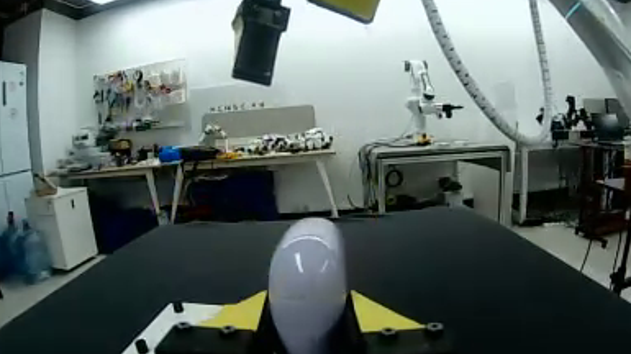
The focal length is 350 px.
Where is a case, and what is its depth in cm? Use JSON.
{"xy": [307, 284], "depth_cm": 9.2}
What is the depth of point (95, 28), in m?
3.143
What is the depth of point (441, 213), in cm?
66.4
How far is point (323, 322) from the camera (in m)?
0.091
